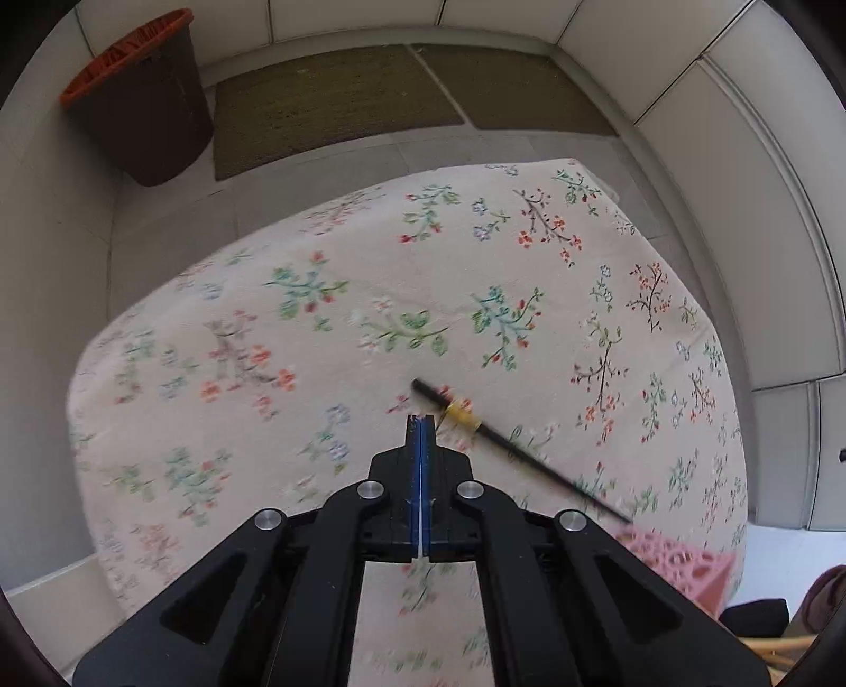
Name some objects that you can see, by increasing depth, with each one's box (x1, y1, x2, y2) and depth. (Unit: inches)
black stick: [412, 378, 632, 524], 6.7 in
brown floor mat: [214, 45, 463, 180], 19.0 in
brown floor mat: [415, 45, 616, 135], 23.9 in

